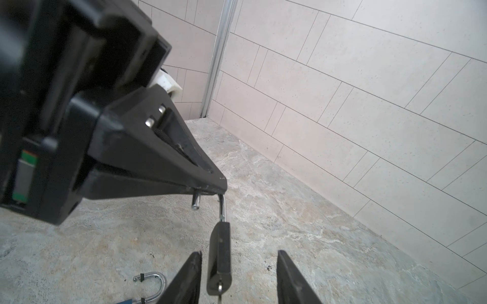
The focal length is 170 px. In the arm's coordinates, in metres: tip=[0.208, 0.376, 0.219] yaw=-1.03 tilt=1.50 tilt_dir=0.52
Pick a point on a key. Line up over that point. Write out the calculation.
Key: at (219, 289)
Going straight down, the gripper lands at: (232, 261)
Error right in the image ≈ -0.004 m
Error up in the image ≈ -0.008 m
Image right, in the arm's axes = (cos(yaw), sin(yaw)) = (cos(-1.03), sin(-1.03)) = (0.515, -0.857)
Image up, in the arm's axes = (-sin(yaw), cos(yaw)) = (0.857, 0.515)
Move = error right × image right + error up × image up = -0.004 × (0.515, -0.857) + (-0.008) × (0.857, 0.515) = (-0.009, -0.001) m
Target = tip + move = (0.208, 0.376) + (-0.009, -0.001) = (0.199, 0.375) m
Distance to move = √((-0.009)² + (-0.001)²) = 0.009 m
Already lined up (within 0.02 m)? 0.009 < 0.02, so yes
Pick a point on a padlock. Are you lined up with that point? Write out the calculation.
Padlock: at (219, 253)
Going straight down, the gripper lands at: (232, 261)
Error right in the image ≈ -0.008 m
Error up in the image ≈ 0.002 m
Image right, in the arm's axes = (cos(yaw), sin(yaw)) = (cos(-1.03), sin(-1.03)) = (0.515, -0.857)
Image up, in the arm's axes = (-sin(yaw), cos(yaw)) = (0.857, 0.515)
Move = error right × image right + error up × image up = -0.008 × (0.515, -0.857) + 0.002 × (0.857, 0.515) = (-0.002, 0.008) m
Target = tip + move = (0.208, 0.376) + (-0.002, 0.008) = (0.206, 0.384) m
Distance to move = √((-0.002)² + 0.008²) = 0.008 m
Lined up (within 0.02 m)? 0.008 < 0.02, so yes
